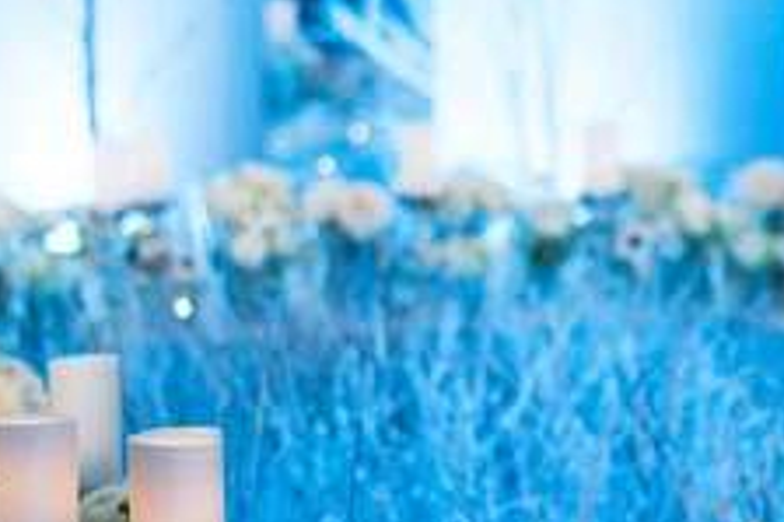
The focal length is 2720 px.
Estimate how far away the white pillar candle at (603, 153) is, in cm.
522.3
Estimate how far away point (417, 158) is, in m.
5.383
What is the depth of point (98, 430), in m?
2.316
